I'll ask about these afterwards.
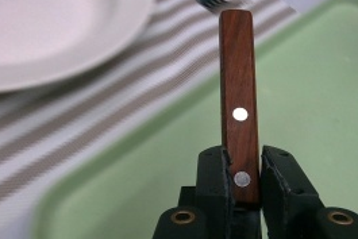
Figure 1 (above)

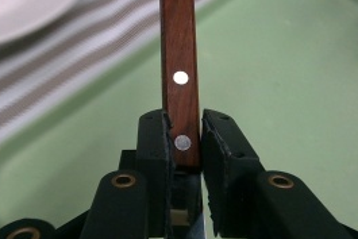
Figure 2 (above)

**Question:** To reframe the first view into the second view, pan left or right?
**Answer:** Right

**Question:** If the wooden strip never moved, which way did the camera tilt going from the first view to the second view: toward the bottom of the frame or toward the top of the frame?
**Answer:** Toward the bottom of the frame

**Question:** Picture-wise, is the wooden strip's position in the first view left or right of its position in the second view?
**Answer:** Right

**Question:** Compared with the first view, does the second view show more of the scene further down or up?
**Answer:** Down

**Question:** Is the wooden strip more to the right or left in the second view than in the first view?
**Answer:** Left

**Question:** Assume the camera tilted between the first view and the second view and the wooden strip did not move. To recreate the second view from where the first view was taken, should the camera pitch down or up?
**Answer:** Down

